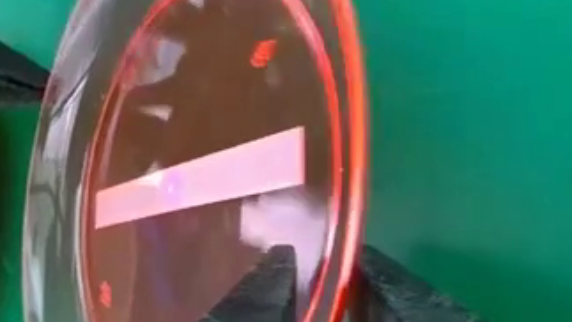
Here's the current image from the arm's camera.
Could you estimate how far the spot at pixel x=241, y=266 is from the camera in centimetres? Round it. Just the number. 13
Tell me the distance from the viewpoint to the spot at pixel x=528, y=262. I need it in centimetres. Round it. Just the number. 10
In terms of distance from the camera, does the spot at pixel x=470, y=45 exceed the spot at pixel x=78, y=165? Return a boolean. False
Which lies at the greater depth: the spot at pixel x=440, y=315 or the spot at pixel x=282, y=149? spot at pixel x=282, y=149
The spot at pixel x=475, y=275 — depth in centimetres? Round it. Just the number. 10
The spot at pixel x=470, y=45 to the spot at pixel x=282, y=149, how far in centimetres? Round it. Just the number. 4
Let me check the distance from the spot at pixel x=78, y=165 to the spot at pixel x=475, y=275. I need it in centimetres. Round it. Just the number. 12
